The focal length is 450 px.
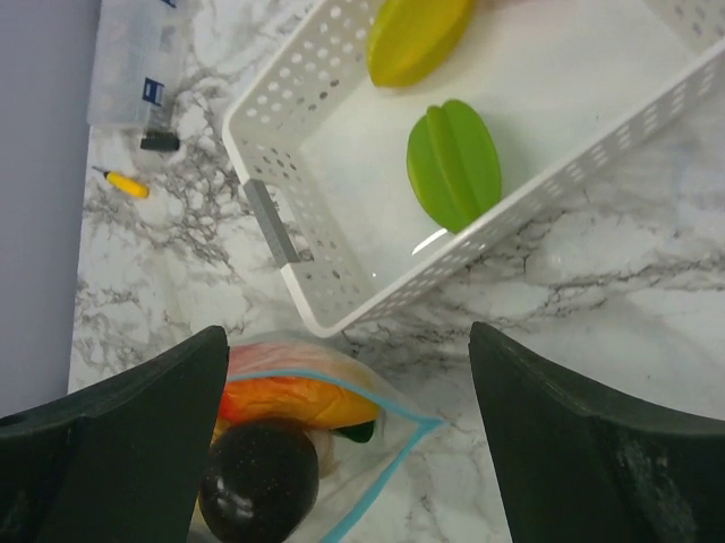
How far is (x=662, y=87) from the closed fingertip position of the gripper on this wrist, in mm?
181

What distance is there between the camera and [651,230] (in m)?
0.27

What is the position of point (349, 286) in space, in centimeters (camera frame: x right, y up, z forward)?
(-1.3, -1.0, 36.1)

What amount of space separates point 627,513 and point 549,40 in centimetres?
32.1

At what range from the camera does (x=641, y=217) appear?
0.27 m

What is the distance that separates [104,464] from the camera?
0.256 feet

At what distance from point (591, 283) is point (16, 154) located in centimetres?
78.8

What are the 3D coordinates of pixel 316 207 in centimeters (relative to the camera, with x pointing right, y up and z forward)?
(-4.3, 5.8, 39.3)

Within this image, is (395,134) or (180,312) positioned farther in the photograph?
(180,312)

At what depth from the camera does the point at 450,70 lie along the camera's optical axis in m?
0.34

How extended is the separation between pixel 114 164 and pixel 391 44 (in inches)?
19.22

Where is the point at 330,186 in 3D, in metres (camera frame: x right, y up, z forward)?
(-0.032, 0.081, 0.408)

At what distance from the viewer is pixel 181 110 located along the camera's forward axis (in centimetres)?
54.9

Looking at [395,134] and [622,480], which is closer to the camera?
[622,480]

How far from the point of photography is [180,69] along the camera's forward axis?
554mm

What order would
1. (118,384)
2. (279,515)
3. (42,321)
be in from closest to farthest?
1. (118,384)
2. (279,515)
3. (42,321)

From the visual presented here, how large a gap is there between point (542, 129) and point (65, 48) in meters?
0.76

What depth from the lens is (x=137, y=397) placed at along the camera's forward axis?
0.09 m

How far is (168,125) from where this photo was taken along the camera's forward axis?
0.56m

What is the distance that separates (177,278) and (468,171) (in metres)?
0.40

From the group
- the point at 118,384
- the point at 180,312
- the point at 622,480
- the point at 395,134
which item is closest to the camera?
the point at 622,480

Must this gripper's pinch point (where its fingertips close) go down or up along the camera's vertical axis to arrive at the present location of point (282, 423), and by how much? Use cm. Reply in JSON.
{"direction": "down", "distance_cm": 6.4}

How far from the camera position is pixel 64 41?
0.69m

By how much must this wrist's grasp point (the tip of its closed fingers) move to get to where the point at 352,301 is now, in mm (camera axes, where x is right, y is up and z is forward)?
(-4, -2, 204)

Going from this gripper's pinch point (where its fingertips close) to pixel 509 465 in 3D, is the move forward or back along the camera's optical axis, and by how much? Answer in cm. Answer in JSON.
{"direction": "back", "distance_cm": 3.9}

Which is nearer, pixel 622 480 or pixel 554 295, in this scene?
pixel 622 480

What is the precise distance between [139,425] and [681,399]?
0.29 m
